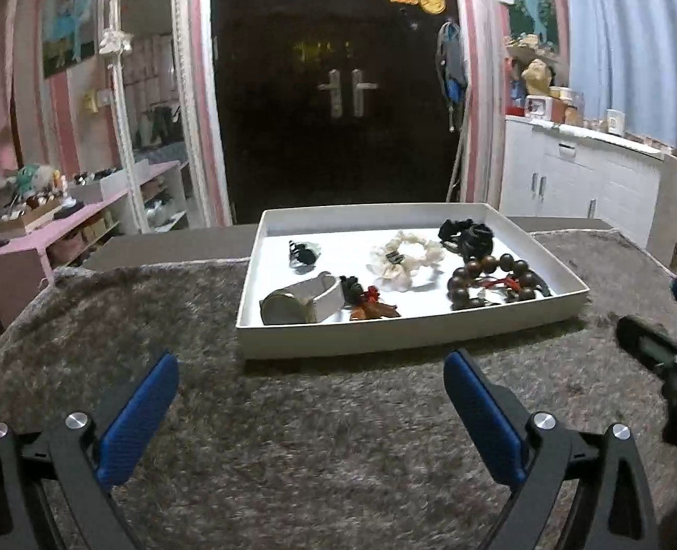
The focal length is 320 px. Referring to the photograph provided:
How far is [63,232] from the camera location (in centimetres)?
84.7

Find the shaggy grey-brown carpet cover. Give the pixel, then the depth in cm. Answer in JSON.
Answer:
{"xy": [309, 453], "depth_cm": 16.8}

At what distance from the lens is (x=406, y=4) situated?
4.287ft

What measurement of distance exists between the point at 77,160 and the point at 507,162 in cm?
230.9

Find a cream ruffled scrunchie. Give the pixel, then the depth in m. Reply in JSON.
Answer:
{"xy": [406, 259], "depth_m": 0.316}

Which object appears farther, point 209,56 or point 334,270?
point 209,56

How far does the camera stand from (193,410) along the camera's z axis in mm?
188

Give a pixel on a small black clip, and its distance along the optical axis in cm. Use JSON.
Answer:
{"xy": [303, 254], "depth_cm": 34.5}

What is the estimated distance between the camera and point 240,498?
138mm

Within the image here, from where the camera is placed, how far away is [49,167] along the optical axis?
1.194 metres

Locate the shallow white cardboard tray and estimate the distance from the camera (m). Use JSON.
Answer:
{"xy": [414, 335], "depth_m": 0.235}

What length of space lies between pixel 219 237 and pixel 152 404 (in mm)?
388

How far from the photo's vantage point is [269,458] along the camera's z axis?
0.535 feet

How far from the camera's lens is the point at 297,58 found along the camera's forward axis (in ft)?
4.702

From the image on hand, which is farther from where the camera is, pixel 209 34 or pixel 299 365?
pixel 209 34

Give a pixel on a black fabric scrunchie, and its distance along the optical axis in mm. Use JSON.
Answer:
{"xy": [466, 236], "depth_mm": 351}

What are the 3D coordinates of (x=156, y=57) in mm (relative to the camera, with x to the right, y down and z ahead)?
(-835, -1031, 1084)

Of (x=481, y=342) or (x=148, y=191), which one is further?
(x=148, y=191)

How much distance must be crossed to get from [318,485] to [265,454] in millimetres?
37

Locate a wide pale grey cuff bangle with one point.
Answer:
(303, 298)

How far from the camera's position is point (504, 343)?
246mm

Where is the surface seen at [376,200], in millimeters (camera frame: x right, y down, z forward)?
(228, -441, 1882)

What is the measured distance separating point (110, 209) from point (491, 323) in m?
1.669
